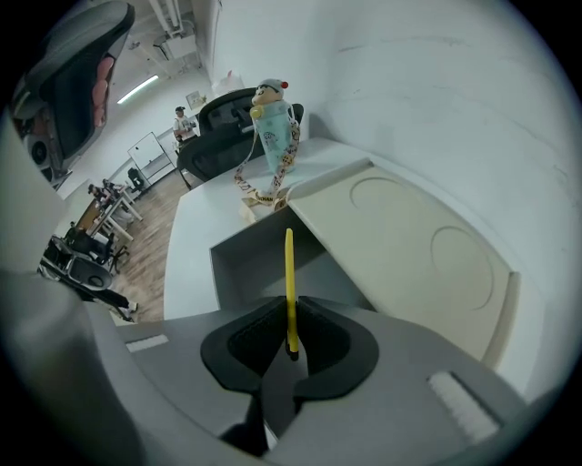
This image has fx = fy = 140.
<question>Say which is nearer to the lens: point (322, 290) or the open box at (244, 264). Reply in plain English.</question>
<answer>Looks like point (322, 290).</answer>
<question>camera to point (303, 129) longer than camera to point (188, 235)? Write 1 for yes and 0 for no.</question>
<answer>1</answer>
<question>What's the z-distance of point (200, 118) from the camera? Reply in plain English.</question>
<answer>It's 34.7cm away.</answer>
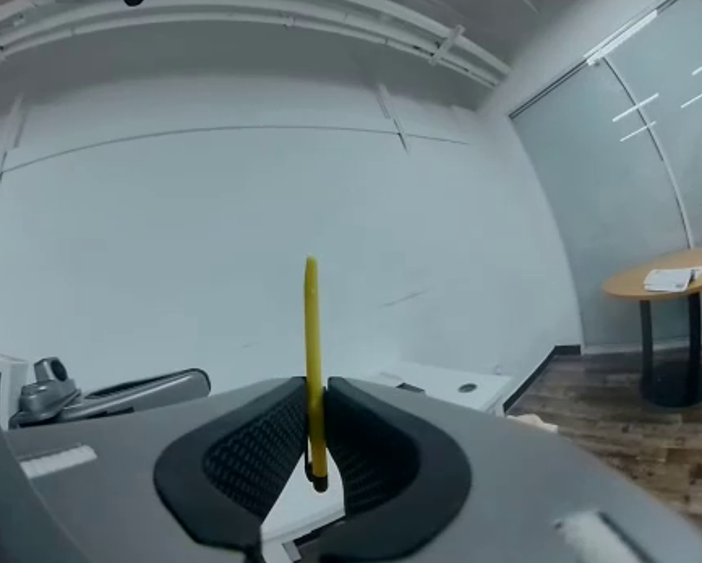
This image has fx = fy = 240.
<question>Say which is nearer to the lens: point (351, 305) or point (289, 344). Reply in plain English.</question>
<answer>Looks like point (289, 344).</answer>
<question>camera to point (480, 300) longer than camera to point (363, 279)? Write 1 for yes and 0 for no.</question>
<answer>1</answer>
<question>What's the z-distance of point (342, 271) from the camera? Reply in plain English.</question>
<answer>It's 120.3cm away.</answer>
